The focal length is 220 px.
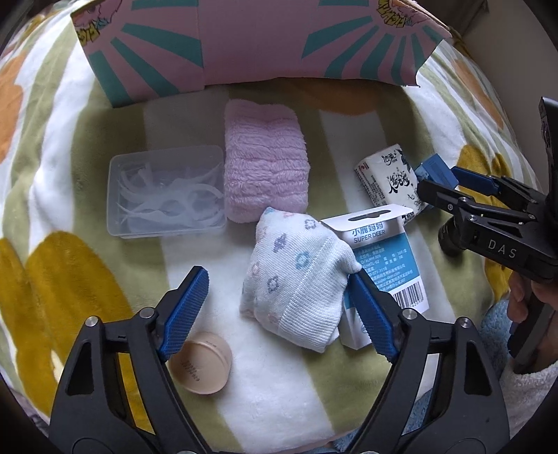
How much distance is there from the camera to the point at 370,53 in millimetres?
130

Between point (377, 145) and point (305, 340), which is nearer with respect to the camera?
point (305, 340)

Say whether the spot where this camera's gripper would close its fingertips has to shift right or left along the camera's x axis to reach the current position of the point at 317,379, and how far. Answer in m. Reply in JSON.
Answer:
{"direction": "right", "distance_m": 0.028}

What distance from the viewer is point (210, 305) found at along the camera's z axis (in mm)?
122

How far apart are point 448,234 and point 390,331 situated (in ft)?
0.436

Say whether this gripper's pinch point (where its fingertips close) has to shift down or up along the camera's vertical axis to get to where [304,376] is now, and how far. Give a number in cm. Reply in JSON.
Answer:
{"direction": "down", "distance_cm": 7.4}

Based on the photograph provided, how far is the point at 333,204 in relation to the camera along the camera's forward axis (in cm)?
15.2

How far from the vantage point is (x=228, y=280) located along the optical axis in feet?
0.419

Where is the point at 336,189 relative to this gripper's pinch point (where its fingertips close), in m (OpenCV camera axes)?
(0.044, -0.055, 0.024)

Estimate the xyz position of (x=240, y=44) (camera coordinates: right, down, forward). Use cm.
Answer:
(-2.6, -11.8, 11.1)

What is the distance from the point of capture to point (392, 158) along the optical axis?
0.499 ft

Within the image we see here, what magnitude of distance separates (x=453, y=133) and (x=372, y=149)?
0.591 ft

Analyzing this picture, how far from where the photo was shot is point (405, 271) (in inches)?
4.78

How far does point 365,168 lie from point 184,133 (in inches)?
5.42

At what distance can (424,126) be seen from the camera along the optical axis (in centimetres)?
19.9

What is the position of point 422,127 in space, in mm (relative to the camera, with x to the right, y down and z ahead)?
(174, -106, 198)

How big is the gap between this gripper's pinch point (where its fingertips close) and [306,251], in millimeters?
35

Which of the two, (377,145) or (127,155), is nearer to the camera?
(127,155)

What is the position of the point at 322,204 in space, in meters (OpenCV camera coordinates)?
(0.031, -0.008, 0.150)

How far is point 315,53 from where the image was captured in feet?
0.426

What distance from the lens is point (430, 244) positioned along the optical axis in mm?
157

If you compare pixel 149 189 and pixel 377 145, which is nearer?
pixel 149 189

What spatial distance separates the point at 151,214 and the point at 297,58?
0.156m

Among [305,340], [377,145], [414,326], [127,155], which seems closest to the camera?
[414,326]

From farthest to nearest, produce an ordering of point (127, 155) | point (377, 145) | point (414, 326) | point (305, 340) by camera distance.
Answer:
point (377, 145), point (127, 155), point (305, 340), point (414, 326)

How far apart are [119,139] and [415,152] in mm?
276

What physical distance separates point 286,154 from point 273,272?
0.229 ft
